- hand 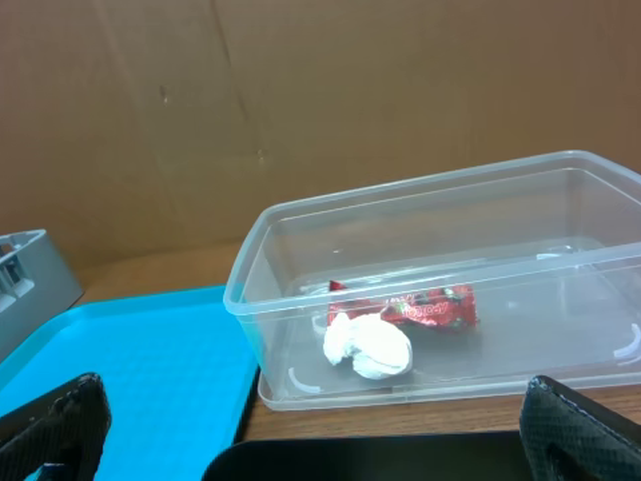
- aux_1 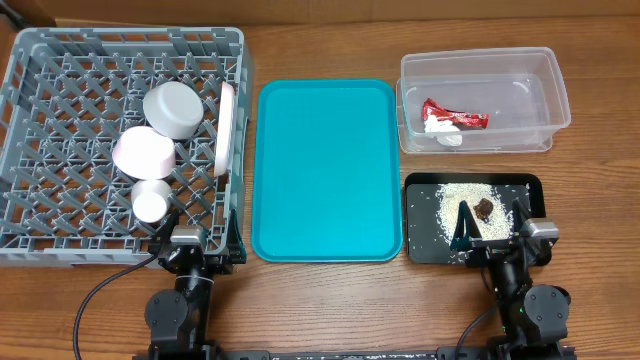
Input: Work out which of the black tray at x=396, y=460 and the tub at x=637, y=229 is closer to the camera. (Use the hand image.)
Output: the black tray
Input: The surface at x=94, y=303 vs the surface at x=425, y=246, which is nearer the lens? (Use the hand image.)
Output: the surface at x=425, y=246
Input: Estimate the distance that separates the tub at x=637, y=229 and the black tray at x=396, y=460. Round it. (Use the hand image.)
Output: approx. 0.25 m
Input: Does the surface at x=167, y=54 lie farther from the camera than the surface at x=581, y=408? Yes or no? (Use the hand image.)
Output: yes
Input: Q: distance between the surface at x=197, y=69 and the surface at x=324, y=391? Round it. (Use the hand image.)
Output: approx. 0.43 m
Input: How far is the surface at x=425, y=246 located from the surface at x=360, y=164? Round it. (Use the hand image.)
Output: approx. 0.18 m
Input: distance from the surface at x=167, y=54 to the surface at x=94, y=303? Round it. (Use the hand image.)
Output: approx. 0.33 m
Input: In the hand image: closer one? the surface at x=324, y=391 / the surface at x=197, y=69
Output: the surface at x=324, y=391
